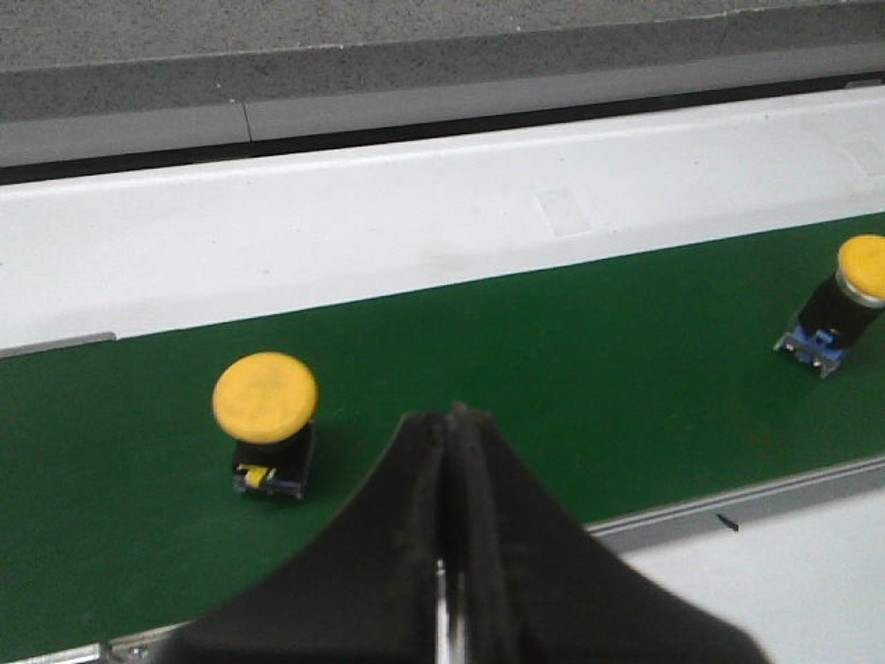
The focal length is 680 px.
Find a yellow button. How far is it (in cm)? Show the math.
Pixel: (266, 394)
Endpoints: (213, 397), (317, 397)
Span in pixels = 317 - 213 = 104 px
Actual span ~ 4.0 cm
Distance = focal length * actual span / span in pixels = 680 * 4.0 / 104 = 26.2 cm
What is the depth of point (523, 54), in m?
0.507
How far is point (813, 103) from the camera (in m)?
0.615
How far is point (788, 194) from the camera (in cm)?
54.3
